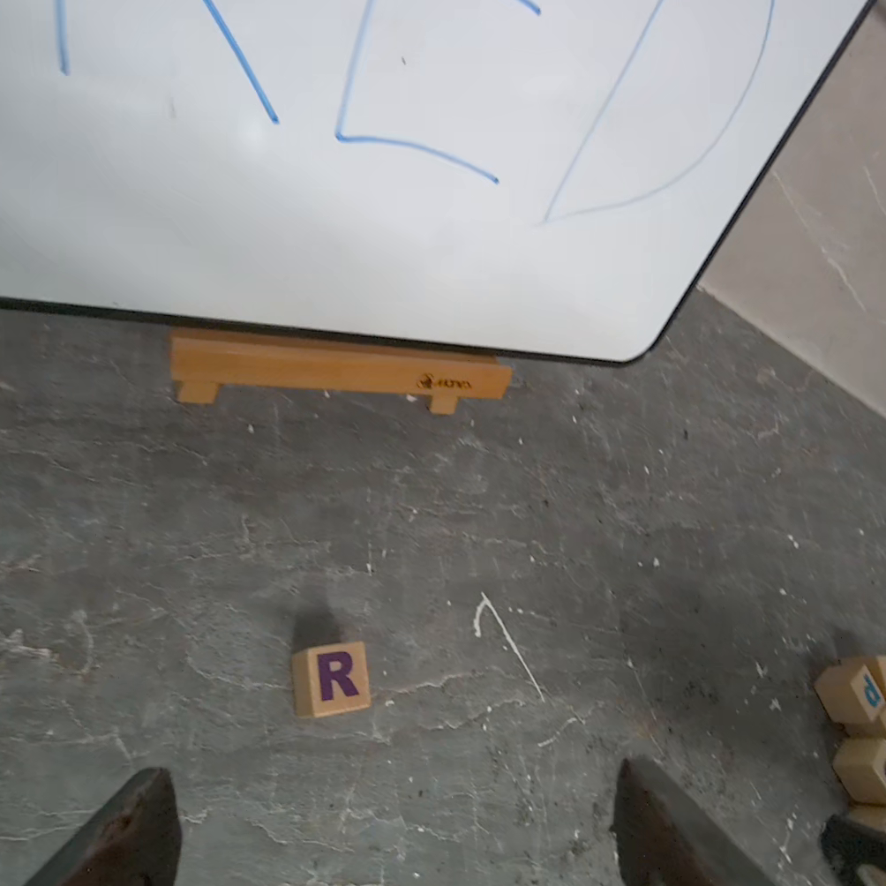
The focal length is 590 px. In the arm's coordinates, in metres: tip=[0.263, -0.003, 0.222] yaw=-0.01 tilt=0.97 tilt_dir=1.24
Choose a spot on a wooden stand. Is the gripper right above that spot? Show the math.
Wooden stand: pixel (217, 357)
Spot straight below the gripper: (204, 774)
Gap right in the picture: about -0.024 m, after correcting for the viewing angle (in raw pixels, the point is right of the landing spot)
Gap up in the picture: about 0.166 m
Picture right, in the arm's axes = (cos(yaw), sin(yaw)) = (cos(-0.01), sin(-0.01)) = (1.000, -0.010)
Picture up, in the arm's axes = (-sin(yaw), cos(yaw)) = (0.010, 1.000)
Move = gap right * picture right + gap up * picture up = -0.024 * (1.000, -0.010) + 0.166 * (0.010, 1.000) = (-0.022, 0.166) m
Target = tip + move = (0.263, -0.003) + (-0.022, 0.166) = (0.241, 0.163) m
Distance to move = sqrt((-0.022)^2 + 0.166^2) = 0.167 m
Lined up (within 0.02 m)? 0.167 >= 0.02, so no
